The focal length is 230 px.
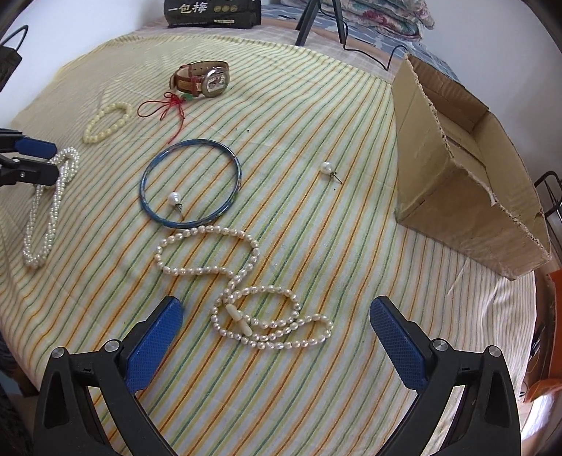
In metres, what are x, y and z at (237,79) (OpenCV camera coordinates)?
(-0.046, -0.159, 0.199)

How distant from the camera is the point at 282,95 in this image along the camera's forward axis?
0.19m

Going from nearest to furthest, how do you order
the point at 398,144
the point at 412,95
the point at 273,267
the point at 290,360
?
the point at 290,360 < the point at 273,267 < the point at 412,95 < the point at 398,144

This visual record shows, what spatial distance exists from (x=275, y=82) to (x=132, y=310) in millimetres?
237

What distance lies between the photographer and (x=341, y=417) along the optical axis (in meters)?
0.08

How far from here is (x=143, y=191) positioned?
0.412 ft

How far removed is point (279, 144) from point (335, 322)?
0.12 meters

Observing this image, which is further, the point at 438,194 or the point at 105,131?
the point at 105,131

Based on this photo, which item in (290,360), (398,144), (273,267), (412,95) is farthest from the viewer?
(398,144)

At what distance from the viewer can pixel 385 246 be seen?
13.1 cm

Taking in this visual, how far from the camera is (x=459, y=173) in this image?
86mm

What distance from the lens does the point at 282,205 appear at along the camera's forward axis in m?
0.13

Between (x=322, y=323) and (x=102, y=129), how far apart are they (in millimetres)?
246

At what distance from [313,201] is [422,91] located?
0.13 m

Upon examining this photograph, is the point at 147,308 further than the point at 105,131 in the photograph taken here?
No

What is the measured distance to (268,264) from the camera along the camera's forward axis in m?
0.12

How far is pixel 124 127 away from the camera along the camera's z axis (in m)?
0.15

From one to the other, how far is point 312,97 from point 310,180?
0.11 meters

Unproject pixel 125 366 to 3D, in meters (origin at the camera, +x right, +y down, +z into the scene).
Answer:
(-0.052, 0.046, 0.051)

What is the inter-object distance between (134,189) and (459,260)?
24.5 cm

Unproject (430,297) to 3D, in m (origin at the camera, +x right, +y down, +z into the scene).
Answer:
(0.099, 0.045, 0.119)

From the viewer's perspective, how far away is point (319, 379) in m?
0.09

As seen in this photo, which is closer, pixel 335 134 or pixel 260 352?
pixel 260 352
